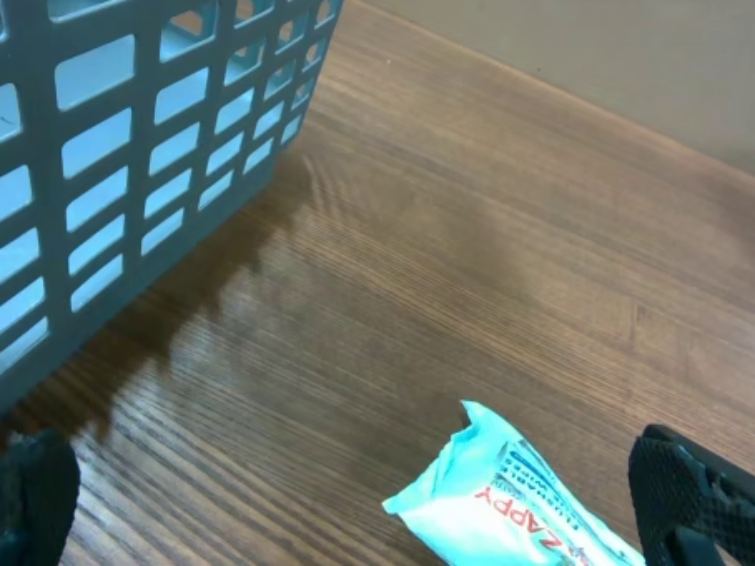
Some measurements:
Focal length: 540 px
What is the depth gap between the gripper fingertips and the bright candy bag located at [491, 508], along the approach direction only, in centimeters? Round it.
6
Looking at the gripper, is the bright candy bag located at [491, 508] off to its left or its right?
right
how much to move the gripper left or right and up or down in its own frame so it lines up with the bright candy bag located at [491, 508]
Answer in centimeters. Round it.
5 right, 9 down
